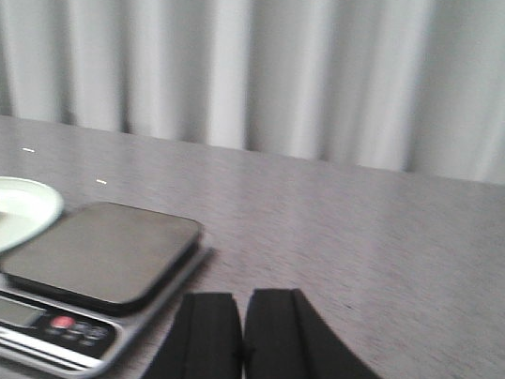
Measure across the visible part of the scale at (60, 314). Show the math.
Real span: about 19.7 cm
Edges: (3, 356), (174, 216)
Span in the image = sqrt((174 - 3)^2 + (356 - 216)^2) = 221 px
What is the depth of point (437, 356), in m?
0.356
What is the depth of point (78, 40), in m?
0.813
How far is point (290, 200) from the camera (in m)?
0.596
